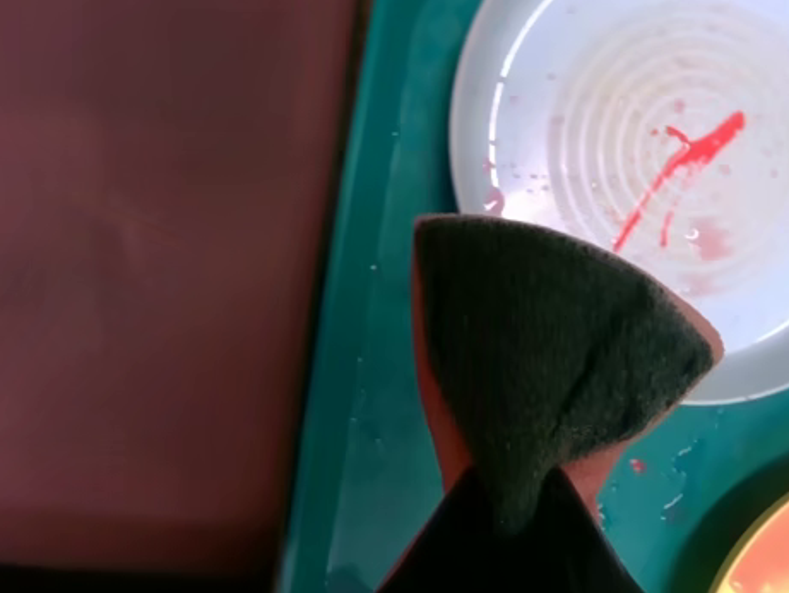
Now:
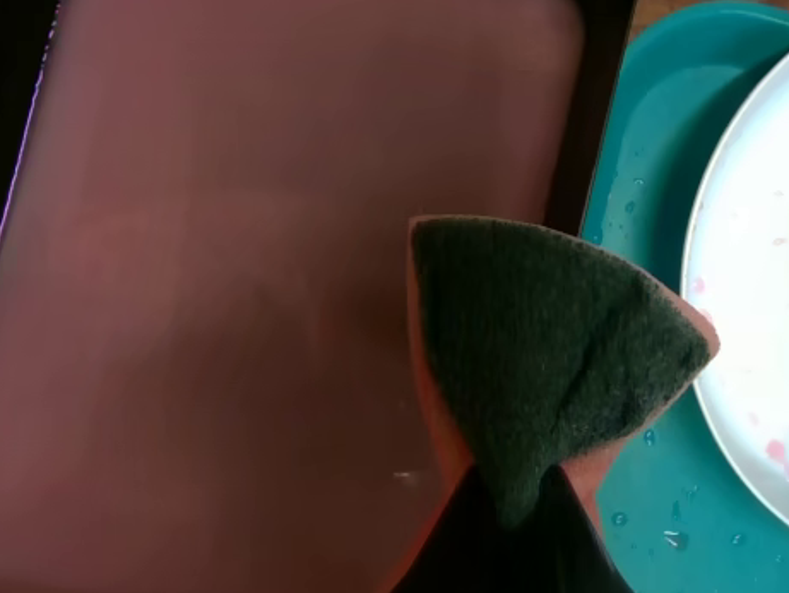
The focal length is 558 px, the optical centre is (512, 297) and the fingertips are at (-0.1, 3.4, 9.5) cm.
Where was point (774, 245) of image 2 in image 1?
[552, 124]
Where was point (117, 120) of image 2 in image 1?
out of view
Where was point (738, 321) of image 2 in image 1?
[528, 196]
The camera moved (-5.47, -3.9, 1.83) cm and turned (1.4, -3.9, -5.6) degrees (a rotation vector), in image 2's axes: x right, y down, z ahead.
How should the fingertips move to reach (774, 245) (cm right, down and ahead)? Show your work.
Same point in image 1: (552, 124)
Lens distortion: small
With the camera's turn undone = (552, 124) rotated by (-1.4, 3.9, 5.6) degrees = (606, 144)
Disparity in x = 606 − 774 = -168 px
Pixels from centre = 606 − 512 = 94 px
Depth = (focal length × move right − pixels from centre × move ahead) / disparity = (558 × (-5.47) − 94 × 1.83) / (-168) = (-3052.26 − 172.02) / (-168) = -3224.28 / (-168) = 19.2 cm
Right of the camera = (x − centre x) × depth / focal length = (774 − 512) × 19.2 / 558 = 9.0 cm
Down from the camera = (y − centre y) × depth / focal length = (245 − 297) × 19.2 / 558 = -1.8 cm
Offset = (right, down, depth) − fingertips = (9.0, -1.8, 19.2) − (-0.1, 3.4, 9.5) = (9.1, -5.2, 9.7) cm
Between the fingers? no
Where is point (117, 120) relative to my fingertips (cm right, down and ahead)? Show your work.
Same point in image 1: out of view, so can't triangulate
Depth by eye ≈ 18.4 cm
Right of the camera ≈ -13.2 cm
Down from the camera ≈ -5.9 cm
Offset = (right, down, depth) − fingertips = (-13.2, -5.9, 18.4) − (-0.1, 3.4, 9.5) = (-13.1, -9.3, 8.9) cm
Between the fingers? no
